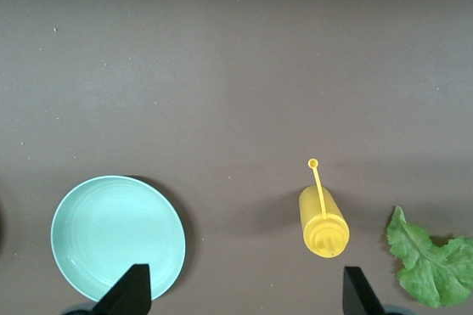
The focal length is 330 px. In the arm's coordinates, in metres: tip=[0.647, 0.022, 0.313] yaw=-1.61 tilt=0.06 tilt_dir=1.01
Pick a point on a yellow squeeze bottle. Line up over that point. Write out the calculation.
Yellow squeeze bottle: at (326, 233)
Spot straight below the gripper: (272, 176)
Error right in the image ~ 0.058 m
Error up in the image ~ -0.036 m
Image right, in the arm's axes = (cos(yaw), sin(yaw)) = (cos(-1.61), sin(-1.61)) = (-0.039, -0.999)
Image up, in the arm's axes = (-sin(yaw), cos(yaw)) = (0.999, -0.039)
Move = error right * image right + error up * image up = 0.058 * (-0.039, -0.999) + (-0.036) * (0.999, -0.039) = (-0.038, -0.057) m
Goal = tip + move = (0.647, 0.022) + (-0.038, -0.057) = (0.609, -0.035) m
Distance to move = sqrt((-0.038)**2 + (-0.057)**2) = 0.069 m
Lined up before moving (within 0.02 m)? 0.069 >= 0.02, so no
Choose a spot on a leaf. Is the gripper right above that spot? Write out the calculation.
Leaf: at (440, 275)
Spot straight below the gripper: (272, 176)
Error right in the image ~ 0.242 m
Error up in the image ~ -0.147 m
Image right, in the arm's axes = (cos(yaw), sin(yaw)) = (cos(-1.61), sin(-1.61)) = (-0.039, -0.999)
Image up, in the arm's axes = (-sin(yaw), cos(yaw)) = (0.999, -0.039)
Move = error right * image right + error up * image up = 0.242 * (-0.039, -0.999) + (-0.147) * (0.999, -0.039) = (-0.156, -0.236) m
Goal = tip + move = (0.647, 0.022) + (-0.156, -0.236) = (0.491, -0.214) m
Distance to move = sqrt((-0.156)**2 + (-0.236)**2) = 0.283 m
Lined up (within 0.02 m)? 0.283 >= 0.02, so no
